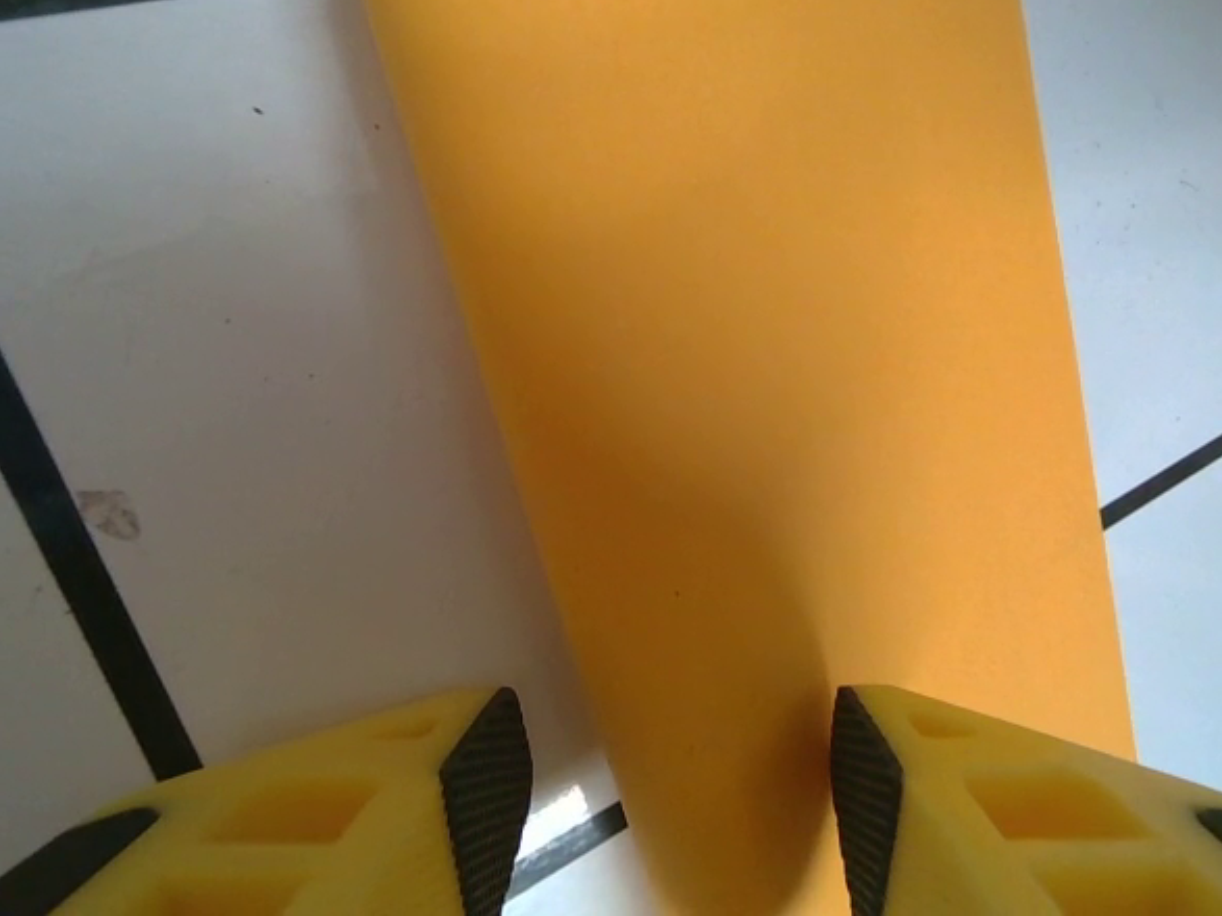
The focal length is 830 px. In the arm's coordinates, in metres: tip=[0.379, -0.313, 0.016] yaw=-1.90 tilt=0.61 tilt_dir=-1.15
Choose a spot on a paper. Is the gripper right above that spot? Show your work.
Paper: at (769, 334)
Where the gripper would land: (660, 711)
Offset right in the image ≈ 0.014 m
Offset up in the image ≈ 0.044 m
Image right, in the arm's axes = (cos(yaw), sin(yaw)) = (cos(-1.90), sin(-1.90)) = (-0.323, -0.946)
Image up, in the arm's axes = (-sin(yaw), cos(yaw)) = (0.946, -0.323)
Move = offset right · image right + offset up · image up = 0.014 · (-0.323, -0.946) + 0.044 · (0.946, -0.323) = (0.037, -0.027) m
Target = tip + move = (0.379, -0.313) + (0.037, -0.027) = (0.416, -0.340) m
Distance to move = √(0.037² + (-0.027)²) = 0.046 m
Lined up (within 0.02 m)? 0.046 ≥ 0.02, so no
